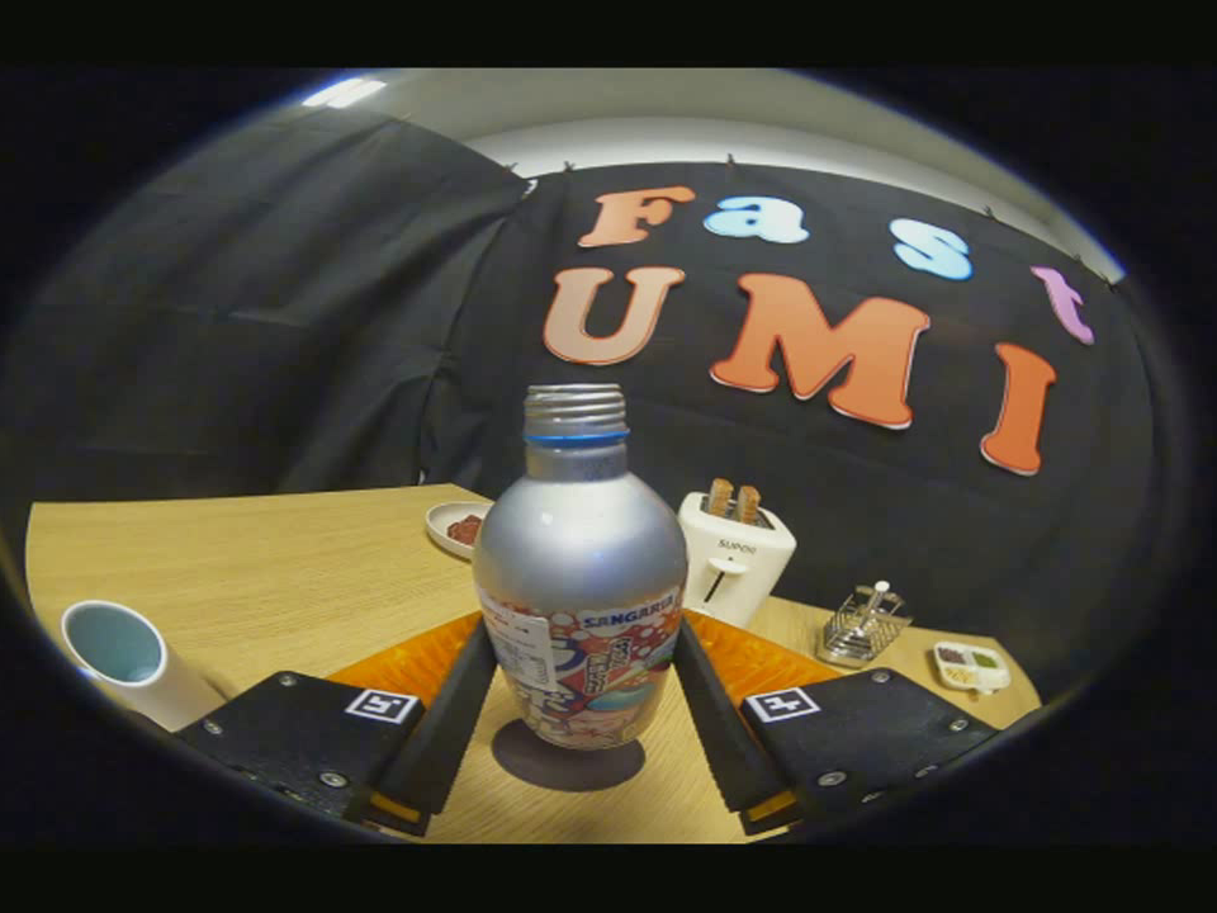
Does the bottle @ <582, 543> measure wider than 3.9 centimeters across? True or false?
true

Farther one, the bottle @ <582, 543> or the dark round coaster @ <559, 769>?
the dark round coaster

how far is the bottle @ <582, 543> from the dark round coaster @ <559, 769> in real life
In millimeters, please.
about 193 millimeters

